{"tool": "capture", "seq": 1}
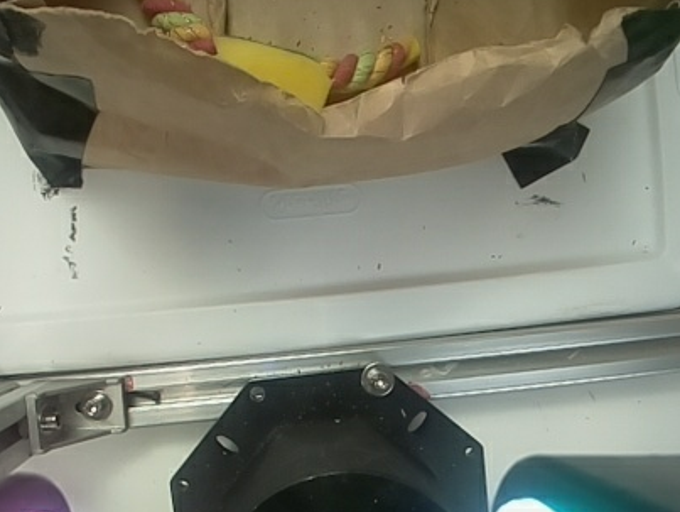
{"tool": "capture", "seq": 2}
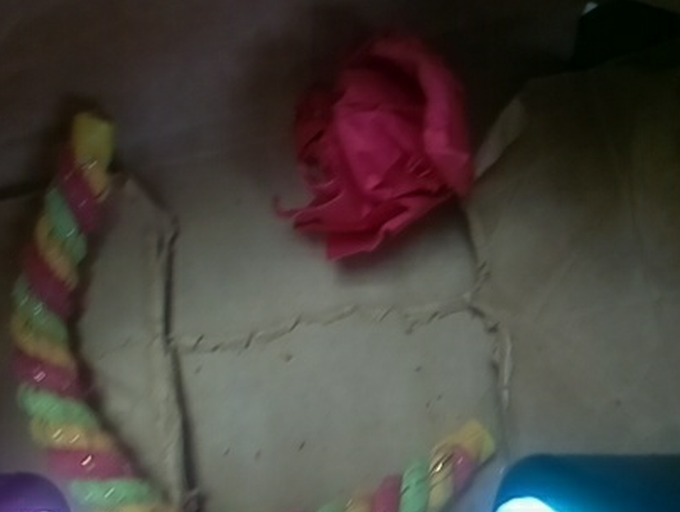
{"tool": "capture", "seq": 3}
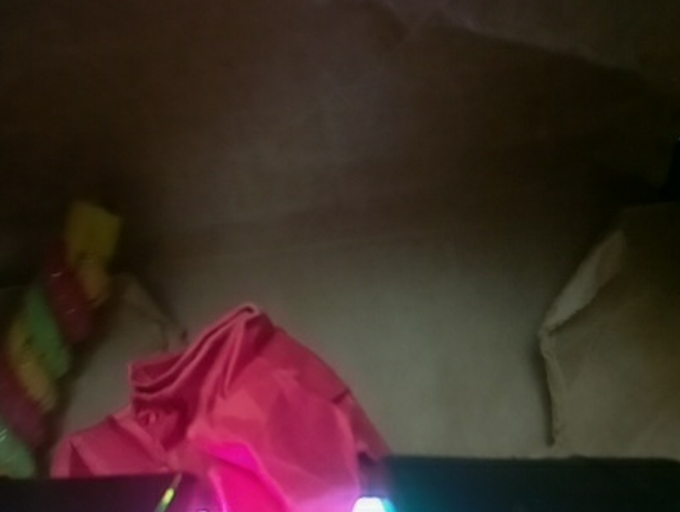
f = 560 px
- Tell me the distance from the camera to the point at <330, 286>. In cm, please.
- The point at <330, 286> lies at roughly 15 cm from the camera.
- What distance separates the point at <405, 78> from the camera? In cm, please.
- Relative to the camera, the point at <405, 78> sits at a depth of 14 cm.
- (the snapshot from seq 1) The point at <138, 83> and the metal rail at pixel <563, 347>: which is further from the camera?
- Between the point at <138, 83> and the metal rail at pixel <563, 347>, the one lying at greater depth is the metal rail at pixel <563, 347>.
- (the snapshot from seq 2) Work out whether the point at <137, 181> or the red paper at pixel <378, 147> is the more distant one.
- Comparing the point at <137, 181> with the red paper at pixel <378, 147>, the object at greater depth is the point at <137, 181>.
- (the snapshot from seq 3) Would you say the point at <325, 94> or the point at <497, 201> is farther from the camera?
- Comparing how far the point at <325, 94> and the point at <497, 201> are from the camera, the farther is the point at <497, 201>.
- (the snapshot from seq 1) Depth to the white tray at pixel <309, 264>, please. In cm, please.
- The white tray at pixel <309, 264> is at a depth of 28 cm.
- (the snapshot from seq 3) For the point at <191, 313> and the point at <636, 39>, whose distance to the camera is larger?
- Of the pair the point at <191, 313> and the point at <636, 39>, the one farther out is the point at <191, 313>.
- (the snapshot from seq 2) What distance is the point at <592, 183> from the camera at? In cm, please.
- Relative to the camera, the point at <592, 183> sits at a depth of 19 cm.
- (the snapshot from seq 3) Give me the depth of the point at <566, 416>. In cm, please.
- The point at <566, 416> lies at roughly 15 cm from the camera.
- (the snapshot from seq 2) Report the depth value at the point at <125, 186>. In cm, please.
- Seen from the camera, the point at <125, 186> lies at a depth of 18 cm.
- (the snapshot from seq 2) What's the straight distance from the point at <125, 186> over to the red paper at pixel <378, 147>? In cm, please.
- The distance of the point at <125, 186> from the red paper at pixel <378, 147> is about 9 cm.
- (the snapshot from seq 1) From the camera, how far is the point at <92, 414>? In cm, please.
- From the lens, the point at <92, 414> is about 26 cm away.
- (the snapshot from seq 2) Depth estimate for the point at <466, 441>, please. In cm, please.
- The estimated depth of the point at <466, 441> from the camera is 17 cm.
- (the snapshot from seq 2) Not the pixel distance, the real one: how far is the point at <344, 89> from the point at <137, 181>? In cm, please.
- The point at <344, 89> and the point at <137, 181> sit about 8 cm from each other.
